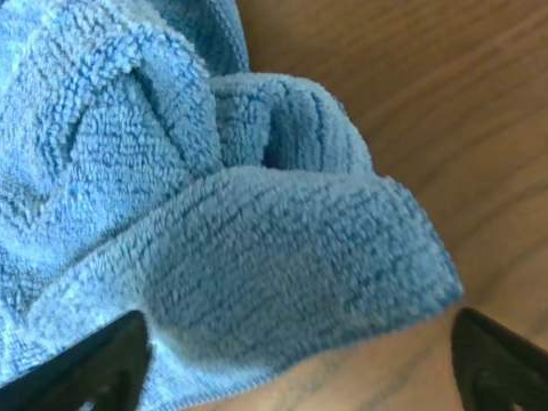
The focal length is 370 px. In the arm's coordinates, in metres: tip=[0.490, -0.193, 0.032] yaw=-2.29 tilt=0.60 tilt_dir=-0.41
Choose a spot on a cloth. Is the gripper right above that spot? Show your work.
Cloth: pixel (159, 187)
Spot straight below the gripper: (293, 339)
Gap right in the image ≈ -0.040 m
Gap up in the image ≈ 0.041 m
Image right, in the arm's axes = (cos(yaw), sin(yaw)) = (cos(-2.29), sin(-2.29)) = (-0.659, -0.752)
Image up, in the arm's axes = (-sin(yaw), cos(yaw)) = (0.752, -0.659)
Move = gap right · image right + gap up · image up = -0.040 · (-0.659, -0.752) + 0.041 · (0.752, -0.659) = (0.057, 0.003) m
Target = tip + move = (0.490, -0.193) + (0.057, 0.003) = (0.547, -0.190) m
Distance to move = √(0.057² + 0.003²) = 0.057 m
Lined up (within 0.02 m)? 0.057 ≥ 0.02, so no
